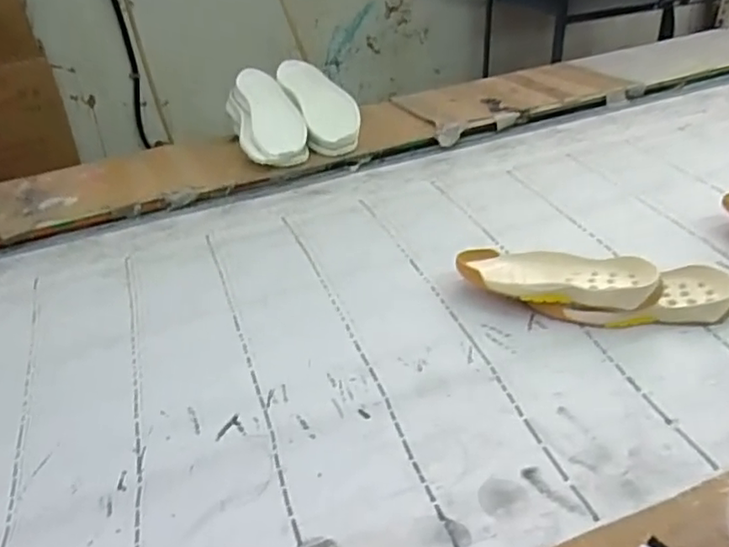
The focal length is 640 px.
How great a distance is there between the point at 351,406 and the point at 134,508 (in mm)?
242

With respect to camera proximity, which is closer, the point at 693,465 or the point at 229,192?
the point at 693,465

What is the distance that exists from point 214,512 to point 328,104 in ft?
2.887

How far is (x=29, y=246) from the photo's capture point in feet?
3.456

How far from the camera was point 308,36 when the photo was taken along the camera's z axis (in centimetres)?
250.2

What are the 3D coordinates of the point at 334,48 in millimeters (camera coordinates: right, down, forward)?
(-125, -917, 2592)

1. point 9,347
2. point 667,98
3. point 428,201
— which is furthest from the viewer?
point 667,98

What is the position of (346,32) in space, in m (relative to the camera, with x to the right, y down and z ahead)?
(-0.077, -0.981, 2.591)

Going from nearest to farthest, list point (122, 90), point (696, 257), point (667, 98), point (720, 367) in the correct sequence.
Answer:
point (720, 367) → point (696, 257) → point (667, 98) → point (122, 90)

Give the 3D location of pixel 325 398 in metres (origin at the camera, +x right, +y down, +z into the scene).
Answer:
(-0.043, 0.139, 0.706)

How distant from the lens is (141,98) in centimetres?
235.4

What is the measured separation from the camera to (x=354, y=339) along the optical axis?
0.794 meters

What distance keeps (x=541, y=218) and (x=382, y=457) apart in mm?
553

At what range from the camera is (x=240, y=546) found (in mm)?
552

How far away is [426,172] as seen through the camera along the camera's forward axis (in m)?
1.206

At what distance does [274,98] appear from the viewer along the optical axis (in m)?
1.296

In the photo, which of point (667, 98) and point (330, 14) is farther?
point (330, 14)

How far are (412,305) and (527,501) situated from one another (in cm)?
32.5

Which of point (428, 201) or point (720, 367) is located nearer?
point (720, 367)

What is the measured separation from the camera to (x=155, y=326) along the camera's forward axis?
835 mm

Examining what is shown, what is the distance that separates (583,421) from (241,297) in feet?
1.522

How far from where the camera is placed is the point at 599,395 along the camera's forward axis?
69.3 cm

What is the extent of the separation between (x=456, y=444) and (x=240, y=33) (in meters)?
2.135
